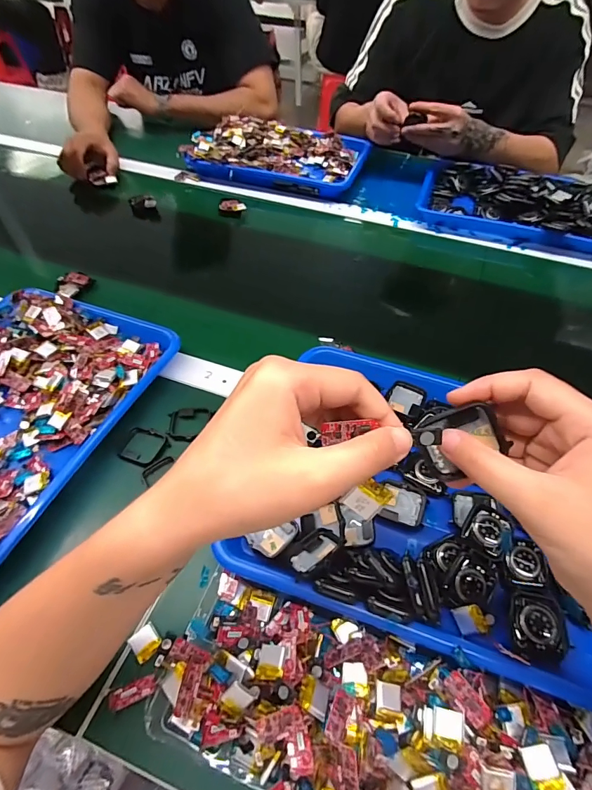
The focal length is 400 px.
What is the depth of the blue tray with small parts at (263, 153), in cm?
78.2
